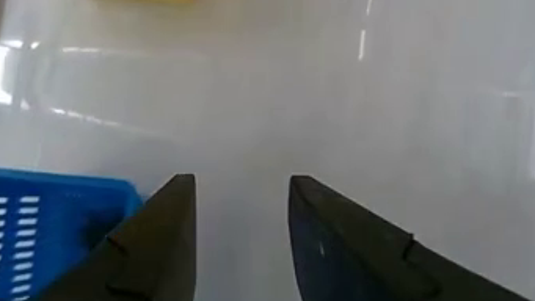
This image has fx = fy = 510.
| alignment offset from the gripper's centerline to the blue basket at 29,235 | left by 11.9 centimeters, then down by 13.3 centimeters |
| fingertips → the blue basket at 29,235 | 25.5 centimeters |
